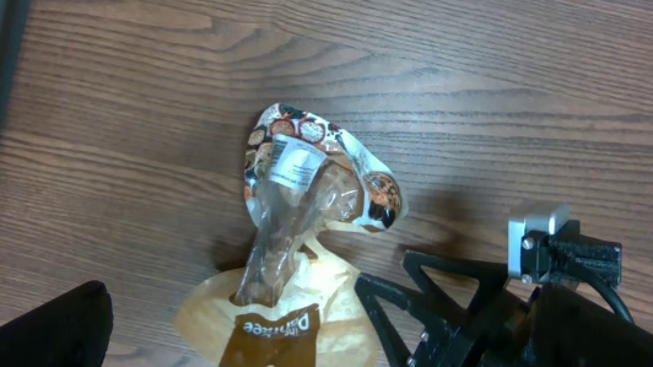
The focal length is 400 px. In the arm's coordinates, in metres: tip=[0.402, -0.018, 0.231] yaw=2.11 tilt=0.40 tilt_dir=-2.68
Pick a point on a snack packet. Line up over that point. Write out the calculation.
Snack packet: at (271, 318)
Spot straight below the gripper: (306, 196)
Offset right in the image: about -0.024 m
Offset up in the image: about -0.089 m
Image right, in the arm's axes = (cos(yaw), sin(yaw)) = (cos(2.11), sin(2.11)) = (-0.513, 0.858)
Image up, in the arm's axes = (-sin(yaw), cos(yaw)) = (-0.858, -0.513)
Move = offset right * image right + offset up * image up = -0.024 * (-0.513, 0.858) + (-0.089) * (-0.858, -0.513) = (0.089, 0.025) m
Target = tip + move = (0.402, -0.018) + (0.089, 0.025) = (0.491, 0.007) m
Distance to move = sqrt(0.089^2 + 0.025^2) = 0.092 m
Lined up already (within 0.02 m)? 0.092 >= 0.02, so no
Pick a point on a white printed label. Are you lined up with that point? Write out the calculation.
White printed label: at (296, 161)
Spot straight below the gripper: (306, 196)
Offset right in the image: about -0.007 m
Offset up in the image: about 0.024 m
Image right, in the arm's axes = (cos(yaw), sin(yaw)) = (cos(2.11), sin(2.11)) = (-0.513, 0.858)
Image up, in the arm's axes = (-sin(yaw), cos(yaw)) = (-0.858, -0.513)
Move = offset right * image right + offset up * image up = -0.007 * (-0.513, 0.858) + 0.024 * (-0.858, -0.513) = (-0.017, -0.018) m
Target = tip + move = (0.402, -0.018) + (-0.017, -0.018) = (0.385, -0.036) m
Distance to move = sqrt((-0.017)^2 + (-0.018)^2) = 0.025 m
Lined up (within 0.02 m)? 0.025 >= 0.02, so no
